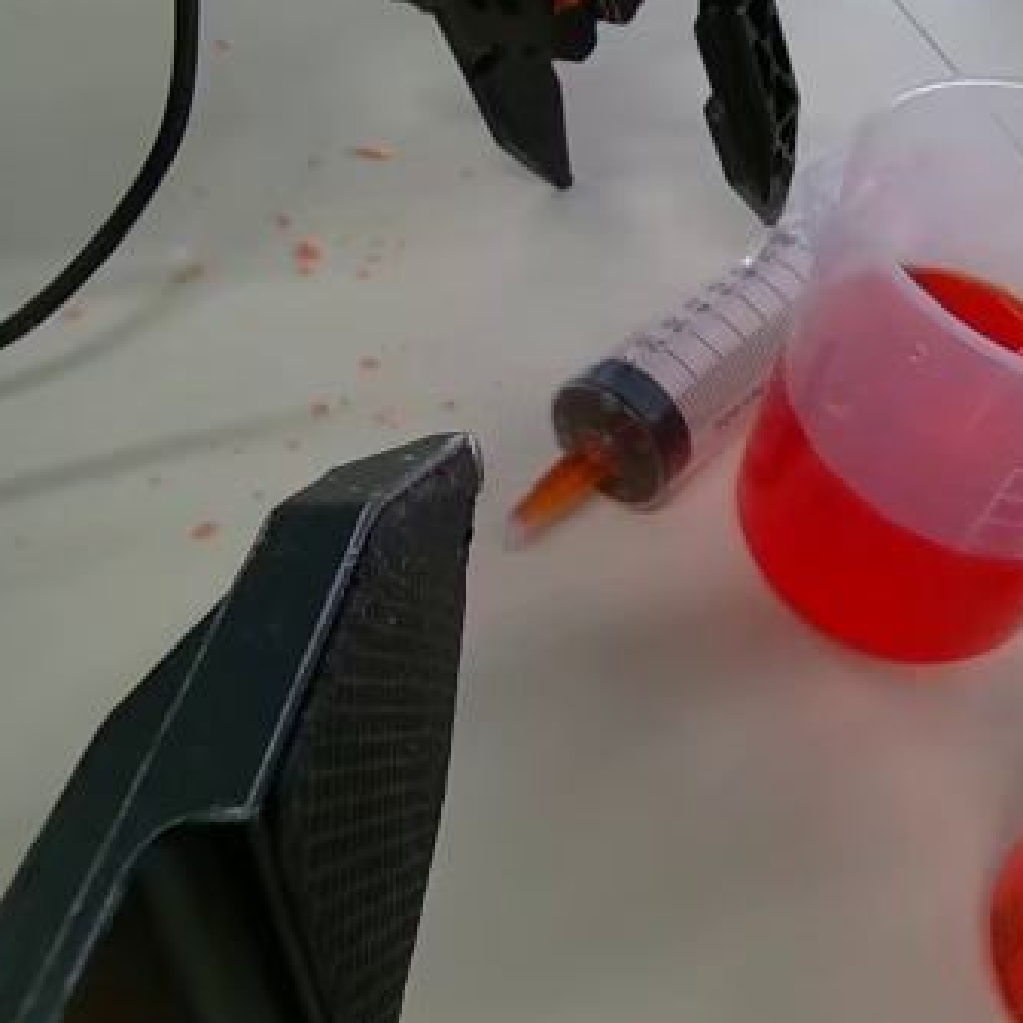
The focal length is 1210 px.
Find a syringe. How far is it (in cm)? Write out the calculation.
Pixel: (653, 406)
Edges: (628, 343), (711, 456)
Size in the image = √((711 − 628)² + (456 − 343)²) = 140 px
True size ≈ 3.6 cm
Depth = focal length × true size / size in the image = 1210 × 3.6 / 140 = 31.1 cm
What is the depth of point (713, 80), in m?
0.331
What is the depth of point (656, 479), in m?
0.292
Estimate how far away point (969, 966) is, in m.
0.242
